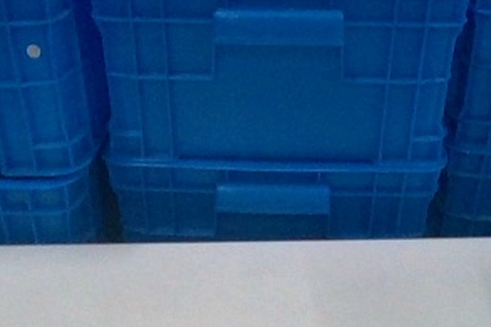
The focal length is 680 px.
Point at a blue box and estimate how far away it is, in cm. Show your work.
Position in the image: (302, 66)
Edges: (104, 40), (454, 40)
Size in the image = 454 − 104 = 350 px
Actual size ≈ 28.8 cm
Depth = focal length × actual size ÷ size in the image = 680 × 28.8 ÷ 350 = 56.0 cm
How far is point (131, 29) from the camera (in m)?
0.550
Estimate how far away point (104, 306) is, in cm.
51.8
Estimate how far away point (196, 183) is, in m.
0.621
